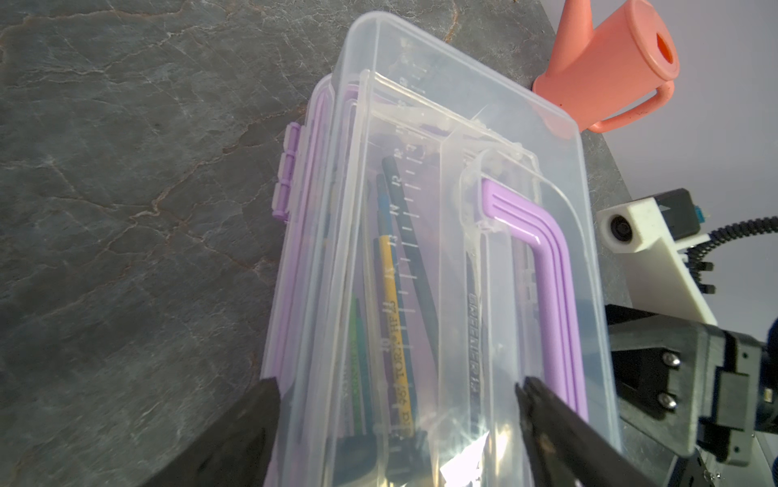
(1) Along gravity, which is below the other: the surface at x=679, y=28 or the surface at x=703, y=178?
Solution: The surface at x=703, y=178.
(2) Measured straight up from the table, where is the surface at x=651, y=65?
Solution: 0.113m.
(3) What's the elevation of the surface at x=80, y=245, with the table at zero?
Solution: 0.000m.
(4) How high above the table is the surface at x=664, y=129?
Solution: 0.058m.
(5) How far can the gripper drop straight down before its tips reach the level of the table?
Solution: 0.110m.
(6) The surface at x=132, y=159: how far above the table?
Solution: 0.000m.
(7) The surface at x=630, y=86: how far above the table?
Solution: 0.089m.
